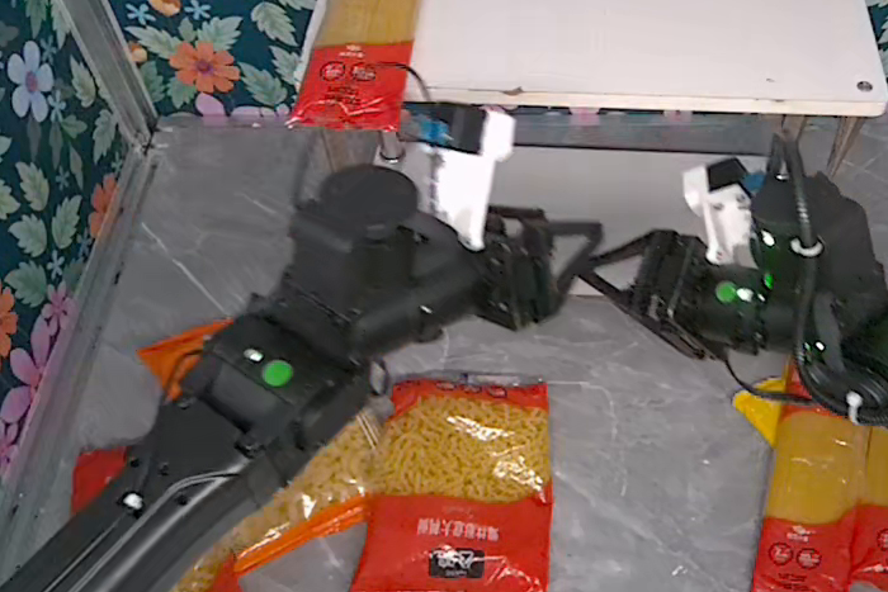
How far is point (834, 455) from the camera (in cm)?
89.1
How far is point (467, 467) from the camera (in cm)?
89.3
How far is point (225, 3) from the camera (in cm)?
111.7
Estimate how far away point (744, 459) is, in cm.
93.8
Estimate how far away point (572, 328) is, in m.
1.01
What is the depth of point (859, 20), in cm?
83.2
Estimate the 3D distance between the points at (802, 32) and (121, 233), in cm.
85.1
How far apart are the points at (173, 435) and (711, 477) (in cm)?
59.2
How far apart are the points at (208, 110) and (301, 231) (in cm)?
83.5
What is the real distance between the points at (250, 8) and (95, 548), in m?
0.81
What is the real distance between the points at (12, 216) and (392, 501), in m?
0.53
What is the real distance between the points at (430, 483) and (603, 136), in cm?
53.0
